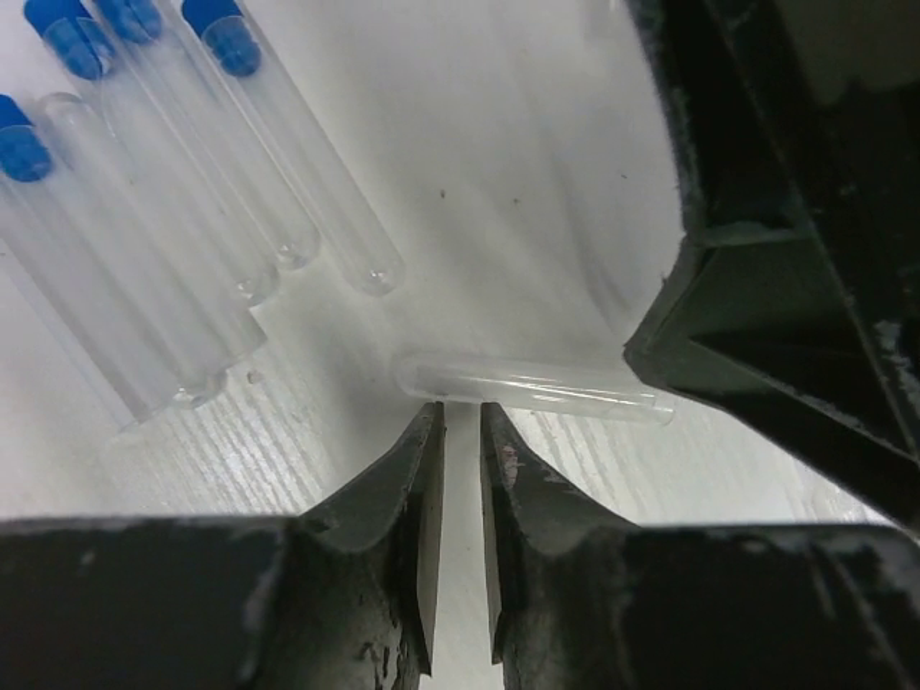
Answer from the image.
What sign is the blue lid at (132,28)'s horizontal offset from centre if leftward counts as positive, positive or negative?
Answer:
Positive.
Compared with the spot now at the image centre, does the tube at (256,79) slip out of the picture later or earlier when the camera turns left?
Answer:
Later.
